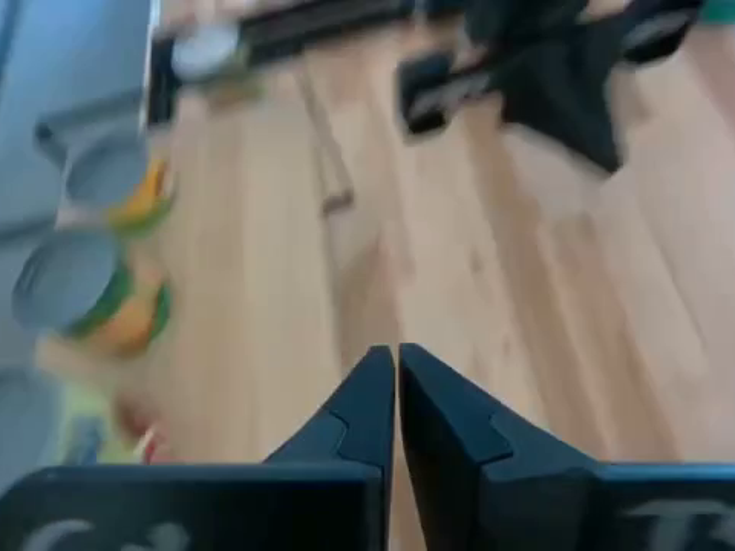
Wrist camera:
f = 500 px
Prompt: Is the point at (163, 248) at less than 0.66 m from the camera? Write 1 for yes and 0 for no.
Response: 1

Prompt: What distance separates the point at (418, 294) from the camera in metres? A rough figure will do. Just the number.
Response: 0.44

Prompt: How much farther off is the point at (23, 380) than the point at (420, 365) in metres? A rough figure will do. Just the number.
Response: 0.11

